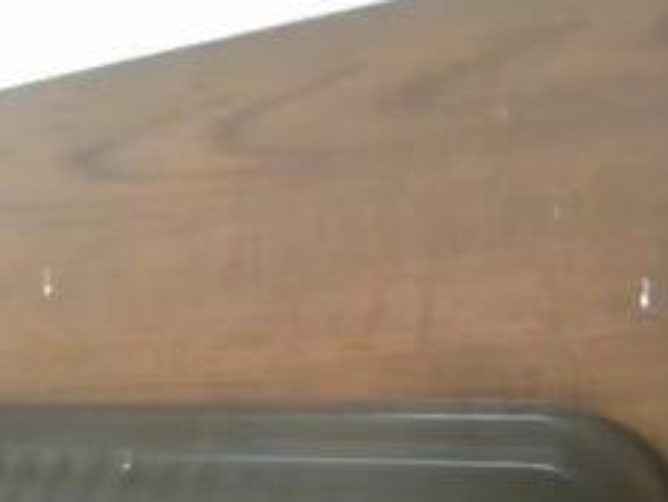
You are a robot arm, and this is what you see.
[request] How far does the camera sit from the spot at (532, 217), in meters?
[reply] 0.411 meters
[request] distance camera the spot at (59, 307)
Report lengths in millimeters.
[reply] 470 millimeters
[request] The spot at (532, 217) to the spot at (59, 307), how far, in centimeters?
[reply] 23.4 centimeters
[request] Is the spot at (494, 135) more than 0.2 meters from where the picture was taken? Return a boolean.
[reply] true
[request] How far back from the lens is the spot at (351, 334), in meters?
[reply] 0.396 meters
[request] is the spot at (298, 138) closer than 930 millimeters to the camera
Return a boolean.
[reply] true
